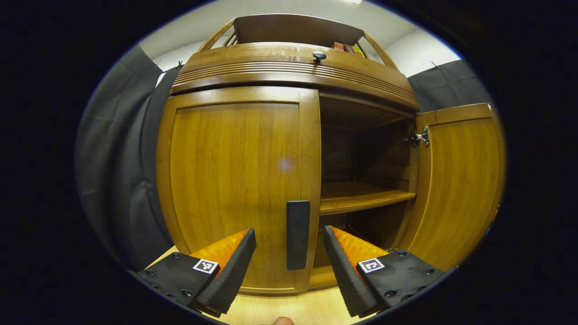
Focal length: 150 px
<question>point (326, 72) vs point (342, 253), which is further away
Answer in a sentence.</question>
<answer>Point (326, 72) is farther.</answer>
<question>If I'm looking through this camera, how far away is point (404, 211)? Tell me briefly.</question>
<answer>Somewhere near 280 millimetres.</answer>
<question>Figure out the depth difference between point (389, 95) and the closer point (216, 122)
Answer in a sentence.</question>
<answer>The gap is 30 millimetres.</answer>
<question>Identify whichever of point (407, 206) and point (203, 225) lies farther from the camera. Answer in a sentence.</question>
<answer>Point (407, 206) is further.</answer>
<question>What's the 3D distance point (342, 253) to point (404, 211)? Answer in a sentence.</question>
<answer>It's about 345 millimetres.</answer>
